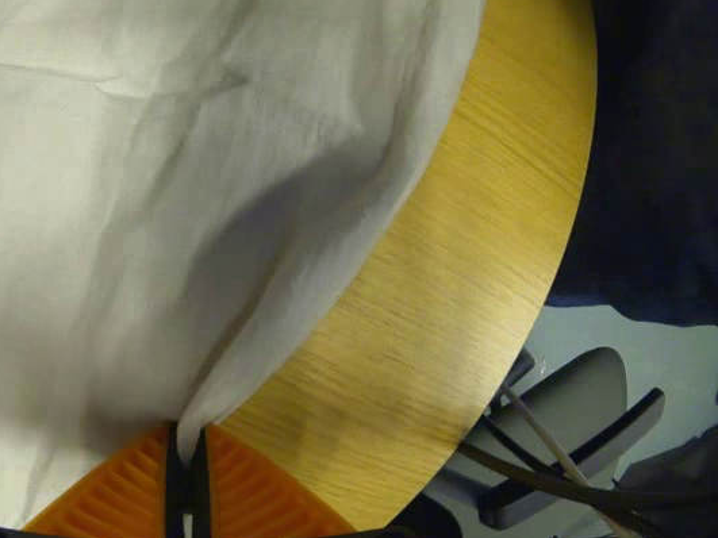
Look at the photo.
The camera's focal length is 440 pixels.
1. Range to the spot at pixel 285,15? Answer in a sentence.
The spot at pixel 285,15 sits about 13.2 cm away.
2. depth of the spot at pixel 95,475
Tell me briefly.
Close to 8.6 cm.
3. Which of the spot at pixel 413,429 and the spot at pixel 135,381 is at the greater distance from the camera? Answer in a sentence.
The spot at pixel 413,429 sits farther back.
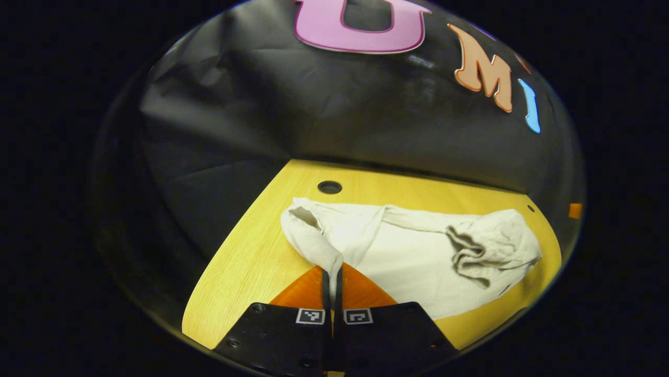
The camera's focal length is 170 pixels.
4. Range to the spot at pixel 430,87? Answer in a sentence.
The spot at pixel 430,87 sits about 25.6 cm away.
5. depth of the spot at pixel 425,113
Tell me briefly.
Close to 30.3 cm.
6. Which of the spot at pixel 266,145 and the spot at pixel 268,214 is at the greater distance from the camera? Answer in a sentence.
The spot at pixel 266,145 sits farther back.
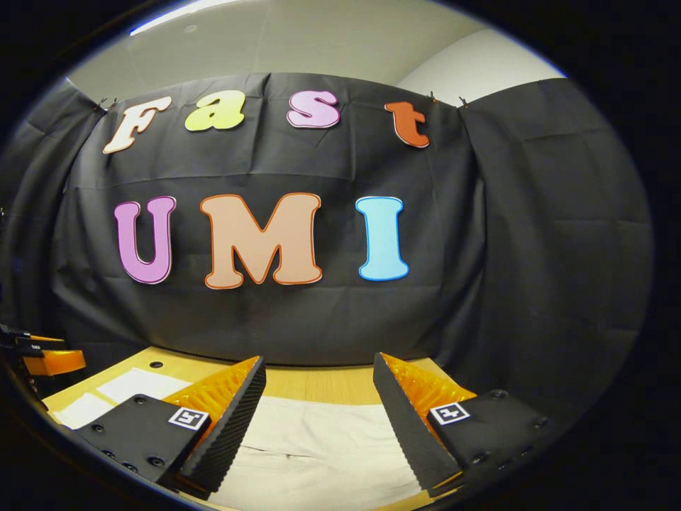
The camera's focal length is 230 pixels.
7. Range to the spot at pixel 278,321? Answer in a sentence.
The spot at pixel 278,321 sits about 60.4 cm away.
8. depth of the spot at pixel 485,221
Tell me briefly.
Close to 76.0 cm.
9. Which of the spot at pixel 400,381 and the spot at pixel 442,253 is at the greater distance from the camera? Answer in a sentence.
The spot at pixel 442,253 sits farther back.
